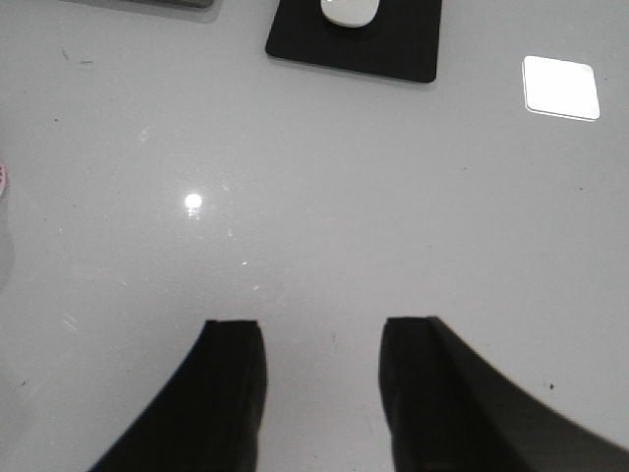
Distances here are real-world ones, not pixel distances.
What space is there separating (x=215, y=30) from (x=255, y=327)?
1.415ft

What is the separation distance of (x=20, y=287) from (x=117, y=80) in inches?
7.85

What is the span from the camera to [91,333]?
1.067ft

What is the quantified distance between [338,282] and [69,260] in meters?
0.194

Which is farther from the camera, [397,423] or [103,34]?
[103,34]

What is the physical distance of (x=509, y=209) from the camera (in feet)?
1.294

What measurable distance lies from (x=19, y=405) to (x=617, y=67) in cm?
58.5

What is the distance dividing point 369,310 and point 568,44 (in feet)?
1.186

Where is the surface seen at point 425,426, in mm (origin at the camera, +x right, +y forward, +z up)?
(19, 83, -34)

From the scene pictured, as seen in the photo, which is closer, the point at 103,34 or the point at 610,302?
the point at 610,302

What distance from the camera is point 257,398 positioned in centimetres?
9.8

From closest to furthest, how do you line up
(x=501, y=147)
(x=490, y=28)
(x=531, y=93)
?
1. (x=501, y=147)
2. (x=531, y=93)
3. (x=490, y=28)

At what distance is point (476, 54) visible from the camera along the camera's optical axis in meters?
0.481

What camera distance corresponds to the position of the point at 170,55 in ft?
1.486

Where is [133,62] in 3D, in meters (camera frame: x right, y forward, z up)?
(-0.163, 0.446, 0.148)

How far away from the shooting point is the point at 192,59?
0.453 m

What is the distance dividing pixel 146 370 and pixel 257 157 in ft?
0.604

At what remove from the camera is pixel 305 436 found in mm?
304

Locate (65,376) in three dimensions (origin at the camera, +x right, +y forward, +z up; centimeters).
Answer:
(-15.7, 31.2, -9.6)

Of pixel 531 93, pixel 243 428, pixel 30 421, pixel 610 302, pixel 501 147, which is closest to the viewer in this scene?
pixel 243 428

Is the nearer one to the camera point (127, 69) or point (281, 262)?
point (281, 262)

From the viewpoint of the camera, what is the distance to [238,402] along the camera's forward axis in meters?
0.080

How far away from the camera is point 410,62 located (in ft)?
1.528
